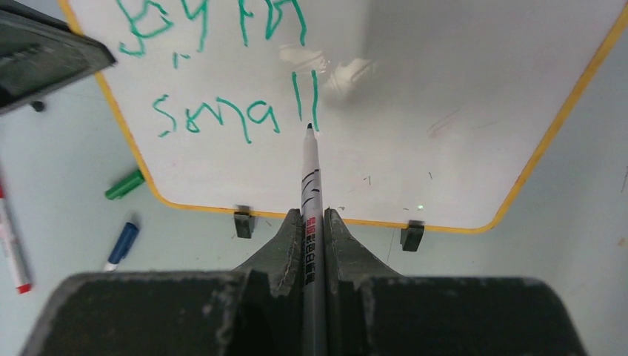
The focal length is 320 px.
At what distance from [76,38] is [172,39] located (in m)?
0.056

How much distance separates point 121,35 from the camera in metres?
0.187

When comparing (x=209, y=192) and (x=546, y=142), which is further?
(x=209, y=192)

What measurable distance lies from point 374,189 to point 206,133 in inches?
5.31

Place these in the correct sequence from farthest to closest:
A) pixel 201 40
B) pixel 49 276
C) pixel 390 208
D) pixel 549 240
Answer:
1. pixel 49 276
2. pixel 549 240
3. pixel 390 208
4. pixel 201 40

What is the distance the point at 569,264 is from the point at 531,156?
0.486 feet

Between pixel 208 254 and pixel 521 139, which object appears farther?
pixel 208 254

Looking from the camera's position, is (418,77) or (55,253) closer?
(418,77)

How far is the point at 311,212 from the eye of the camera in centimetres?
12.9

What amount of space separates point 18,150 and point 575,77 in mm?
482

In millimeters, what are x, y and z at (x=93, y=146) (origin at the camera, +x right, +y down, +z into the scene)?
(-230, -34, 325)

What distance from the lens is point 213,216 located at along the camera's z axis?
31.4 cm

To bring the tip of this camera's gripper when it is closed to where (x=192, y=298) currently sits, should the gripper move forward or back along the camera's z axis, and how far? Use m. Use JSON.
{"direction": "back", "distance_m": 0.117}

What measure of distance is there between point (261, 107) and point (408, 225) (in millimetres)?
160

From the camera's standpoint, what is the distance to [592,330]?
0.285 m

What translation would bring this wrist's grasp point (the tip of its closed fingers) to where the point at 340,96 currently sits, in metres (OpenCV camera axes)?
(0.016, -0.069, 0.052)

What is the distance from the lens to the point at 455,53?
0.574ft

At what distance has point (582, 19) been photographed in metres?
0.158

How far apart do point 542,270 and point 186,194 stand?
0.333 metres

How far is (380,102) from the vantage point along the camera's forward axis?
0.201 metres

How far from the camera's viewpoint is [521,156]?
0.711 feet

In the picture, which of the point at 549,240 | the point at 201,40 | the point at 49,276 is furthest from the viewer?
the point at 49,276

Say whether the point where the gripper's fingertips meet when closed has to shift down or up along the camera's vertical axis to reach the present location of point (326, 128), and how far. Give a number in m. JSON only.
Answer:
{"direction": "up", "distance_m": 0.052}

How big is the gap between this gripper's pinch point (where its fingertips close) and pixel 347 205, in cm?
12.3

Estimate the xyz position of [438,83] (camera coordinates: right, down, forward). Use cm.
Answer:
(7.2, -5.7, 18.8)

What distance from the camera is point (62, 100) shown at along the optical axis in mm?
329

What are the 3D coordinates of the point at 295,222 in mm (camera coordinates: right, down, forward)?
(-8, 16, 120)
